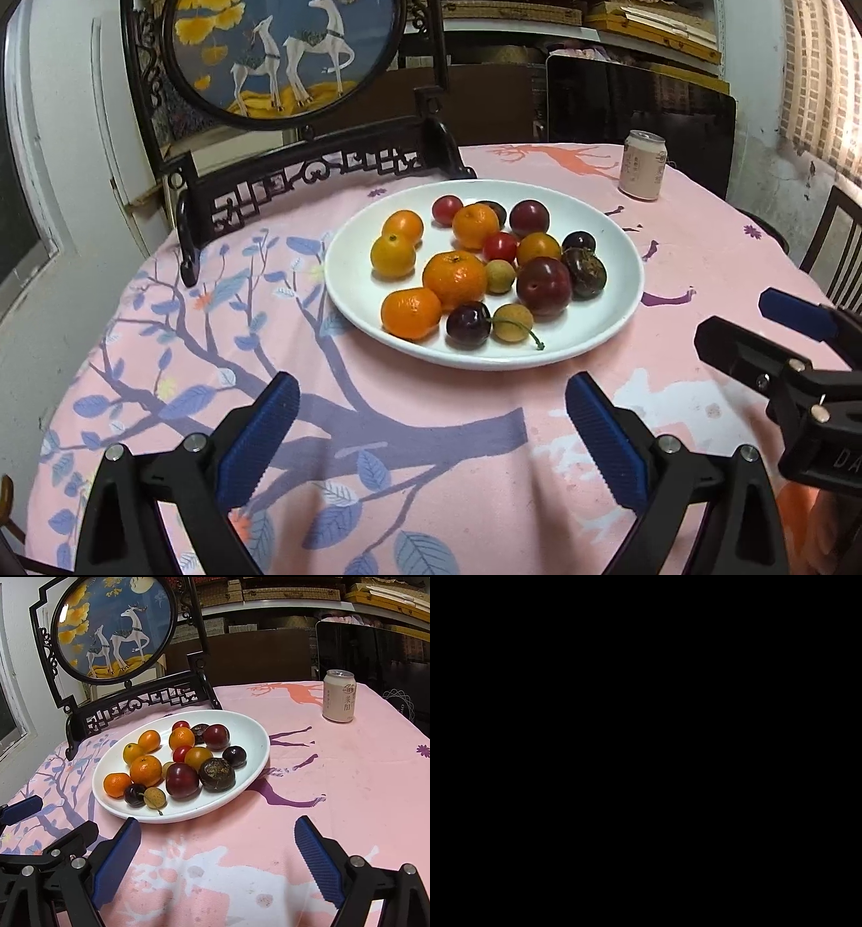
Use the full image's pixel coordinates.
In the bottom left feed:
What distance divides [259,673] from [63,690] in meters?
1.286

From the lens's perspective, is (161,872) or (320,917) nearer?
(320,917)

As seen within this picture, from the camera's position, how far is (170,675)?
0.471m

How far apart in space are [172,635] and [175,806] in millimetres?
383

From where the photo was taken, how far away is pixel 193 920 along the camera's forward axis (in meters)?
0.128

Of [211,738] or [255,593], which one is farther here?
[255,593]

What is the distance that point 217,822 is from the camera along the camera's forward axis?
0.698 ft

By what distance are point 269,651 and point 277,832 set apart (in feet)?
3.422

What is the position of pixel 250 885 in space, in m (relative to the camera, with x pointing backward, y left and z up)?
(-0.148, -0.030, -0.112)

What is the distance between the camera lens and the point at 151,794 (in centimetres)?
22.1

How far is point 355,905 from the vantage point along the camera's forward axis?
39 mm

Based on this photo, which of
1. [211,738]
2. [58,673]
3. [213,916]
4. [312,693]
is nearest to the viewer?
[213,916]

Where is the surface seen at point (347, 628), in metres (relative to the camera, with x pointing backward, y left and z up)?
(-0.733, -0.639, 0.617)

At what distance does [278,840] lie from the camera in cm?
18.0

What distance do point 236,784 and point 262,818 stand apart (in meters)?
0.054

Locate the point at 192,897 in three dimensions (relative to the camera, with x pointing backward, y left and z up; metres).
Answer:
(-0.146, 0.020, -0.123)

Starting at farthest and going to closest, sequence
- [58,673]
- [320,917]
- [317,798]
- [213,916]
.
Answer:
[58,673]
[317,798]
[213,916]
[320,917]

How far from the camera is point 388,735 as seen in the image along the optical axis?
10.67 inches

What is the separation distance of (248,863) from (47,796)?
0.390 metres

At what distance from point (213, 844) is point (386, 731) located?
13.72 inches

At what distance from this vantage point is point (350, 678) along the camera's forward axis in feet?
0.964

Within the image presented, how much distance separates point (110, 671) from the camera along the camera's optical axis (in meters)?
0.418

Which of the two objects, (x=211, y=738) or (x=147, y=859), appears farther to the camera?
(x=211, y=738)
